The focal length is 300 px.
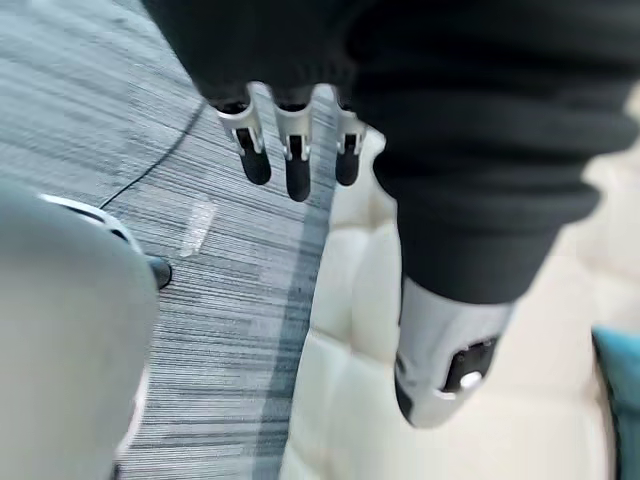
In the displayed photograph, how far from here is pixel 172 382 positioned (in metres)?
0.555

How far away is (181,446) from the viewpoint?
553 mm

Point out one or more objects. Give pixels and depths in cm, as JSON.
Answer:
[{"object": "striped carpet", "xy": [231, 299], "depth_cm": 61.0}]

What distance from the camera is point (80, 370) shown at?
16.3cm

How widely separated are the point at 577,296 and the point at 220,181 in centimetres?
62.9

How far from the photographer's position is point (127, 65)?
0.550 metres

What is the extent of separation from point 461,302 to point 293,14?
0.068 meters

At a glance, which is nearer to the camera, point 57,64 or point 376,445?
point 376,445

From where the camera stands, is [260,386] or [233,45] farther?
[260,386]

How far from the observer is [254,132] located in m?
0.145

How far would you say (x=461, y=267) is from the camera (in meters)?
0.064

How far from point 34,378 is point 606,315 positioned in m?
0.642

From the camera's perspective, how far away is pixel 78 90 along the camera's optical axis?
20.24 inches

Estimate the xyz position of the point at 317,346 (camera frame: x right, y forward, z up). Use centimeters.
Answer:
(-1.9, 50.5, -16.5)

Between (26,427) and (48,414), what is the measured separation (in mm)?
11

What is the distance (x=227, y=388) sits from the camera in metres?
0.594

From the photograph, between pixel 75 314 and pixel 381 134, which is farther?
pixel 75 314

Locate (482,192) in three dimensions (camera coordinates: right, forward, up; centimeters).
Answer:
(2.9, 5.7, 1.0)
